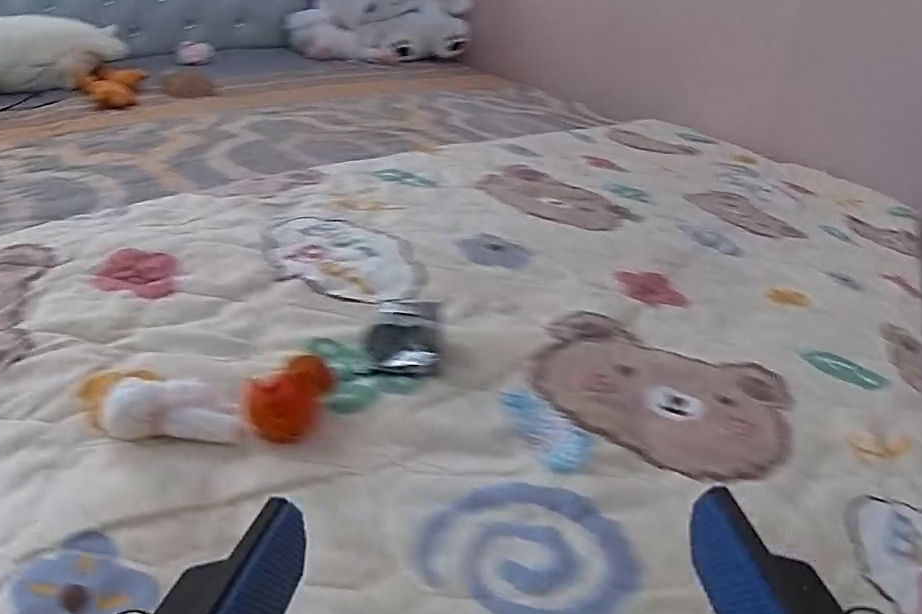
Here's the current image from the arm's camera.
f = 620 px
If an editor dragged the two together until they overlapped, respecting occlusion by depth, which of the white goose seen at (17, 50) or the crumpled silver wrapper seen at (404, 340) would stay fully visible? -> the crumpled silver wrapper
To focus on the white wad seen at (167, 410) instead of the white goose seen at (17, 50), should a photographer set the lens farther or nearer? -> nearer
In a pixel editor, which arrow, right or left, would you hold to drag a marker placed on the pale blue wrapper seen at (552, 430) over to the orange scrap seen at (287, 402)? -> left
With pixel x growing to the right, is the x of the white wad seen at (167, 410) minus the x of the pale blue wrapper seen at (552, 430) positive or negative? -> negative
If this photo were turned upside down, would the crumpled silver wrapper seen at (404, 340) show up to the right or left of the white wad seen at (167, 410)? -> left
